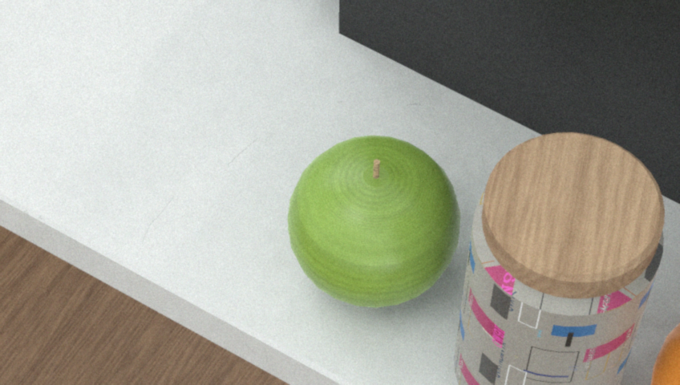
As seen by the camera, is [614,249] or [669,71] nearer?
[614,249]

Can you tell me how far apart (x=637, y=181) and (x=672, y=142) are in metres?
0.126

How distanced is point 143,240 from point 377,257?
121 millimetres

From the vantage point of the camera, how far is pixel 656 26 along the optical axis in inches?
25.15

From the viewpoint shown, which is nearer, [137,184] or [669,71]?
[669,71]

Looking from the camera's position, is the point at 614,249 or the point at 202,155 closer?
the point at 614,249

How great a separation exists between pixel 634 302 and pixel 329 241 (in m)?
0.131

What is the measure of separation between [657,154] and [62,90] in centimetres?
27.5

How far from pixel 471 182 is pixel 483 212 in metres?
0.155

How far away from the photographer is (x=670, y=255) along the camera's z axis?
700mm

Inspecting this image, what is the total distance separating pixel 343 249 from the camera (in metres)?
0.637

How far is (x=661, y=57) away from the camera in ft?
2.135

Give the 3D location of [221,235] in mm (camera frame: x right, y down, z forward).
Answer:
(-52, 19, 704)

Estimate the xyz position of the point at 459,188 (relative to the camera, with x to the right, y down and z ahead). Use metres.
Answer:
(0.054, -0.002, 0.719)

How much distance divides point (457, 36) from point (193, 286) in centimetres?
16.3

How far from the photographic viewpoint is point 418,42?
73.8 cm

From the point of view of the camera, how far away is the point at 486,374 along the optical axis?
0.620 metres

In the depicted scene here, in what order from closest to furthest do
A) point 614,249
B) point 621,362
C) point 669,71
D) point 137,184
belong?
point 614,249 → point 621,362 → point 669,71 → point 137,184

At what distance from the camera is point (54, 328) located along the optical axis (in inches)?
66.91

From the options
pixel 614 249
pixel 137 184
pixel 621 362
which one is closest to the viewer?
pixel 614 249

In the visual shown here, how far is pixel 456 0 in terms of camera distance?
699 mm

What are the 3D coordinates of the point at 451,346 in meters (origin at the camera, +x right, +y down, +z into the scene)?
(0.047, 0.065, 0.674)

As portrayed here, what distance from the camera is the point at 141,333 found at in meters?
1.697
